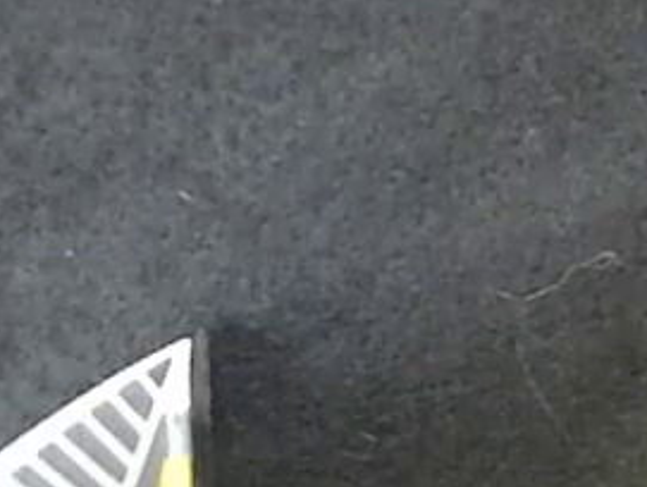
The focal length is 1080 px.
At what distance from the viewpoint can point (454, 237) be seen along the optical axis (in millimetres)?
121

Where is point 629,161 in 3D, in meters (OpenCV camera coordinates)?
(0.033, -0.009, 0.120)

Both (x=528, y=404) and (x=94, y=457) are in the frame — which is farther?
(x=528, y=404)

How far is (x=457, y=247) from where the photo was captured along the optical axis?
0.121m

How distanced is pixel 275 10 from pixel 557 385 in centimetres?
5.2

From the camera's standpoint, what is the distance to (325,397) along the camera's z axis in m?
0.123

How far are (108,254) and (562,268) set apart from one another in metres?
0.050

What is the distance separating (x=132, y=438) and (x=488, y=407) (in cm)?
4.2

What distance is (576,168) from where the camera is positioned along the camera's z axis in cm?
12.0

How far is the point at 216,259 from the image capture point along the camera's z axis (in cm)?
12.1

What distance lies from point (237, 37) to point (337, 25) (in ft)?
0.036

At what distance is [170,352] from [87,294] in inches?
0.48

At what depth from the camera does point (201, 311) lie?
121 millimetres

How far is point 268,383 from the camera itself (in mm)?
123

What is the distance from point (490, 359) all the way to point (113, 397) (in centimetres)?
4.2

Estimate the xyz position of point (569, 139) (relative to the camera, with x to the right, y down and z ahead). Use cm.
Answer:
(2.7, -1.1, 12.0)

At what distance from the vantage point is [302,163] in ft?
0.391

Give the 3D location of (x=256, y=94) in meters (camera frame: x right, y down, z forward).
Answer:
(-0.007, -0.016, 0.118)

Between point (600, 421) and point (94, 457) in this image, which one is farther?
point (600, 421)

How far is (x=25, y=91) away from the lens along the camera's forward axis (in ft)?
0.385
